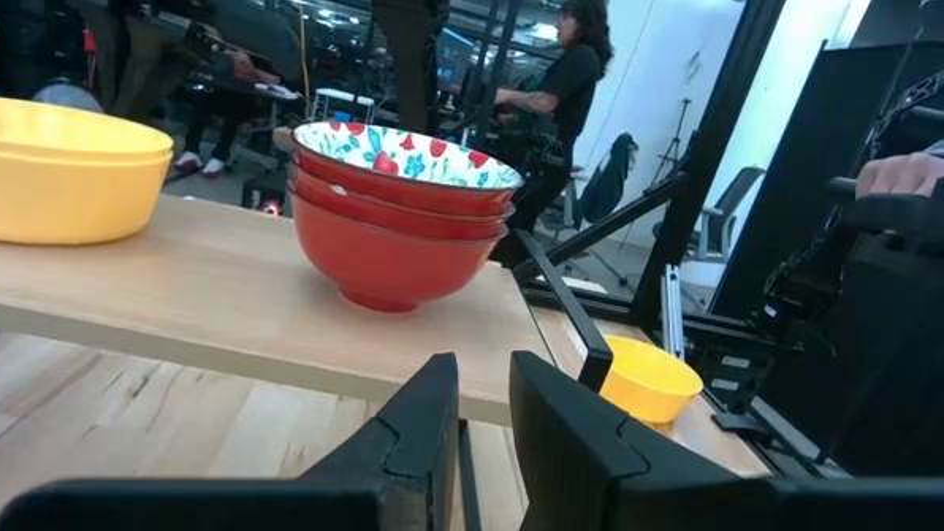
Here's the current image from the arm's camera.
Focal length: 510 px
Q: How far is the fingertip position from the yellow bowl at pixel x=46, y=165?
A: around 9.8 in
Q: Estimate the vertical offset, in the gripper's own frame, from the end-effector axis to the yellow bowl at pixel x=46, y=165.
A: 1.1 in up
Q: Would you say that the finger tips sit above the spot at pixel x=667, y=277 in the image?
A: no
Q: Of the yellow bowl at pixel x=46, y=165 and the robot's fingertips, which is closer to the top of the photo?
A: the yellow bowl at pixel x=46, y=165
